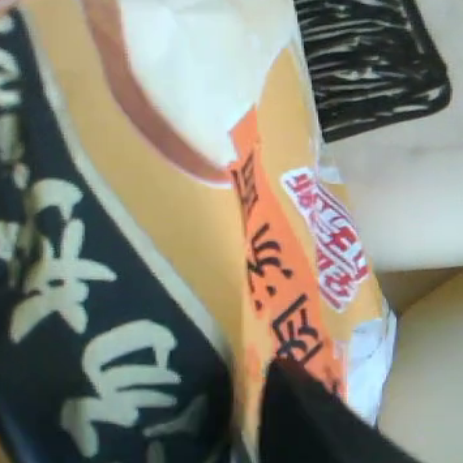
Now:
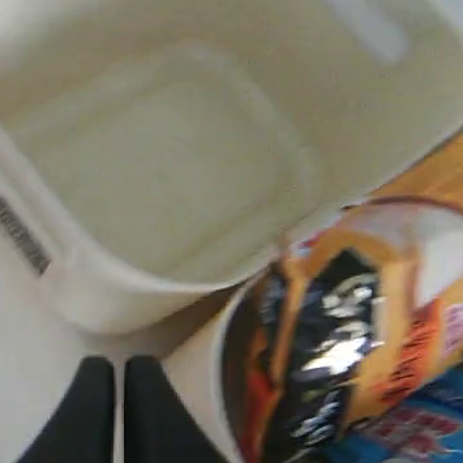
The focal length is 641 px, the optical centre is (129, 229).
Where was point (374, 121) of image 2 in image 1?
out of view
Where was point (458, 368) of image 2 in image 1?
out of view
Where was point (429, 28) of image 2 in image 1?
out of view
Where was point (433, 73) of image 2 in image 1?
out of view
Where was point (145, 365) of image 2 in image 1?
on the gripper
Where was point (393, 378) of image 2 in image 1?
out of view
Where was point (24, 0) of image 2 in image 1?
out of view
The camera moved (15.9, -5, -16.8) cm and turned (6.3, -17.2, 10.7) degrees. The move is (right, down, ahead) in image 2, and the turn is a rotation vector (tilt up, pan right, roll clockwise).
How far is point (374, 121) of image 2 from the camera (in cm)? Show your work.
Same point in image 1: out of view, so can't triangulate
Depth by eye ~ 39.1 cm
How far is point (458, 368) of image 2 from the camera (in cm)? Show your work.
Same point in image 1: out of view, so can't triangulate
Depth by eye ~ 34.8 cm
